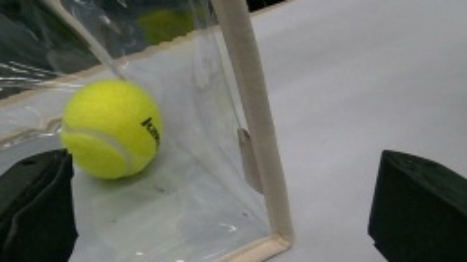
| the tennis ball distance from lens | 24.6 centimeters |
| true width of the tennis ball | 6.4 centimeters |
